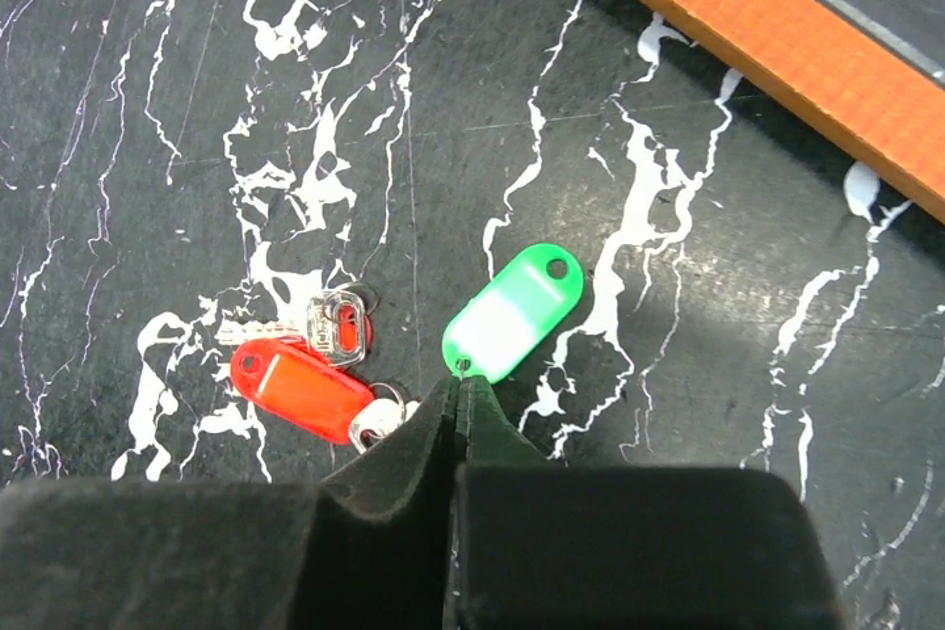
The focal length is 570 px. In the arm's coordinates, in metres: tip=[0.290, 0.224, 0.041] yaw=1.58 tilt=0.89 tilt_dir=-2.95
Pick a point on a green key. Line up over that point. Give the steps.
Green key: pixel (513, 311)
Going straight down, the gripper lands at: (482, 377)
Gap right in the picture ≈ 0.012 m
Gap up in the picture ≈ 0.020 m
Picture right, in the arm's axes = (cos(yaw), sin(yaw)) = (cos(1.58), sin(1.58)) = (-0.009, 1.000)
Picture up, in the arm's axes = (-sin(yaw), cos(yaw)) = (-1.000, -0.009)
Move = gap right × picture right + gap up × picture up = 0.012 × (-0.009, 1.000) + 0.020 × (-1.000, -0.009) = (-0.020, 0.012) m
Target = tip + move = (0.290, 0.224) + (-0.020, 0.012) = (0.270, 0.236) m
Distance to move = √((-0.020)² + 0.012²) = 0.023 m
Lined up before the move (within 0.02 m)? 0.023 ≥ 0.02, so no
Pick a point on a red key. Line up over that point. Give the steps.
Red key: pixel (299, 390)
Going straight down, the gripper lands at: (482, 377)
Gap right in the picture ≈ -0.056 m
Gap up in the picture ≈ -0.004 m
Picture right, in the arm's axes = (cos(yaw), sin(yaw)) = (cos(1.58), sin(1.58)) = (-0.009, 1.000)
Picture up, in the arm's axes = (-sin(yaw), cos(yaw)) = (-1.000, -0.009)
Move = gap right × picture right + gap up × picture up = -0.056 × (-0.009, 1.000) + (-0.004) × (-1.000, -0.009) = (0.005, -0.056) m
Target = tip + move = (0.290, 0.224) + (0.005, -0.056) = (0.295, 0.168) m
Distance to move = √(0.005² + (-0.056)²) = 0.056 m
Lined up before the move (within 0.02 m)? 0.056 ≥ 0.02, so no
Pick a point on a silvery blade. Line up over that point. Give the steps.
Silvery blade: pixel (268, 332)
Going straight down, the gripper lands at: (482, 377)
Gap right in the picture ≈ -0.071 m
Gap up in the picture ≈ 0.014 m
Picture right, in the arm's axes = (cos(yaw), sin(yaw)) = (cos(1.58), sin(1.58)) = (-0.009, 1.000)
Picture up, in the arm's axes = (-sin(yaw), cos(yaw)) = (-1.000, -0.009)
Move = gap right × picture right + gap up × picture up = -0.071 × (-0.009, 1.000) + 0.014 × (-1.000, -0.009) = (-0.013, -0.071) m
Target = tip + move = (0.290, 0.224) + (-0.013, -0.071) = (0.277, 0.153) m
Distance to move = √((-0.013)² + (-0.071)²) = 0.072 m
Lined up before the move (within 0.02 m)? 0.072 ≥ 0.02, so no
